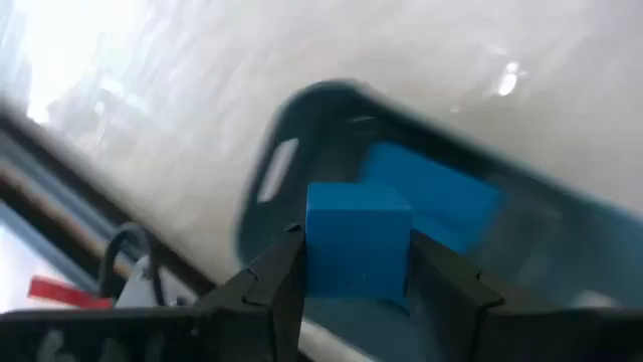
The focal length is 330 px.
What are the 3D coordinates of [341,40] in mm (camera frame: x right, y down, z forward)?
(9, -78, 176)

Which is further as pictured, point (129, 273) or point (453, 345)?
point (129, 273)

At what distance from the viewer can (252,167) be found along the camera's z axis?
0.205 meters

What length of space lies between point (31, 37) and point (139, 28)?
0.283 ft

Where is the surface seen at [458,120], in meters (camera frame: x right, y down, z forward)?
(0.071, -0.034, 0.172)

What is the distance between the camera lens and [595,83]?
0.507 feet

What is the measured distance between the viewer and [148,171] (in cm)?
22.3

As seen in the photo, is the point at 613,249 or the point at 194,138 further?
the point at 194,138

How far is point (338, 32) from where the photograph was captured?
176 mm

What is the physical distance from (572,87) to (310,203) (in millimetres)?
150

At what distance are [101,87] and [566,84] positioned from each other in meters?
0.274

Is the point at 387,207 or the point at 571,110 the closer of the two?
the point at 387,207

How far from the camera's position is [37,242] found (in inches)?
8.80

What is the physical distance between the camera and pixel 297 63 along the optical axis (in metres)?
0.184

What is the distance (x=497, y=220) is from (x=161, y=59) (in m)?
0.221

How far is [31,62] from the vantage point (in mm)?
224

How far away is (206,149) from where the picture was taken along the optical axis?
20.9cm

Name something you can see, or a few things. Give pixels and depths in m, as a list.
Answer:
- blue cube (357, 239): 0.089 m
